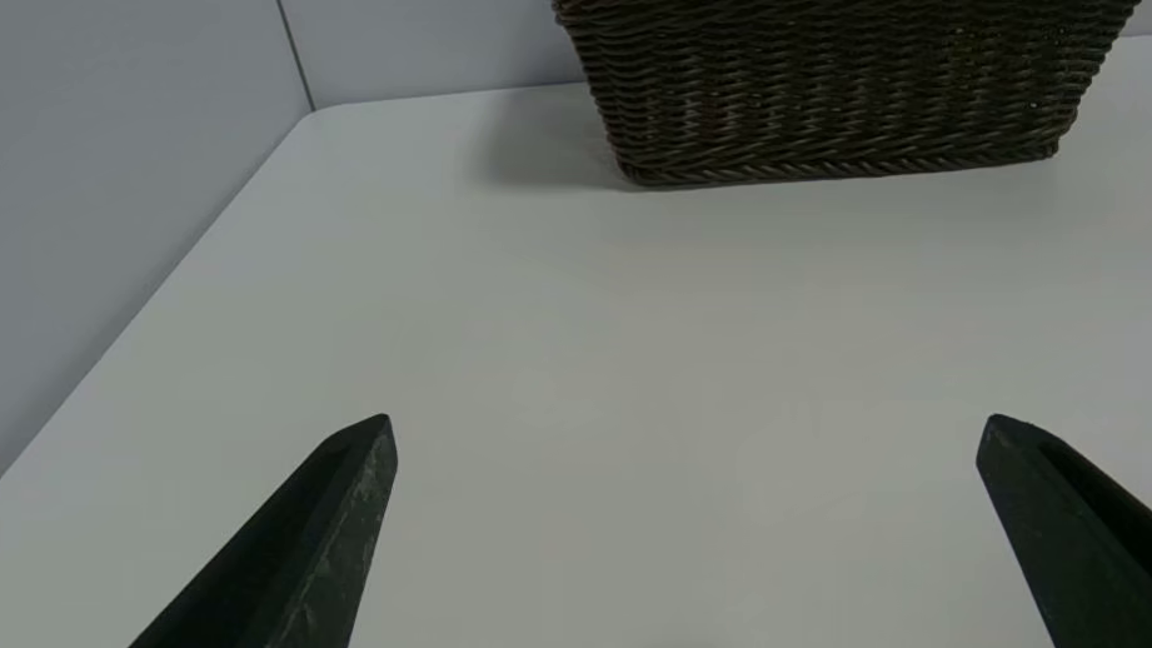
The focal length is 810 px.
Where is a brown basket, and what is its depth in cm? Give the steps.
Location: (752, 89)
Edge pixels: (592, 92), (1082, 92)
Size in pixels = 1082 - 592 = 490 px
True size ≈ 24.5 cm
Distance from the camera = focal length * true size / size in pixels = 810 * 24.5 / 490 = 40.5 cm
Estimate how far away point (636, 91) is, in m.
0.400
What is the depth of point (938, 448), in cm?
28.8
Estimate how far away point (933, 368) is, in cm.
31.9
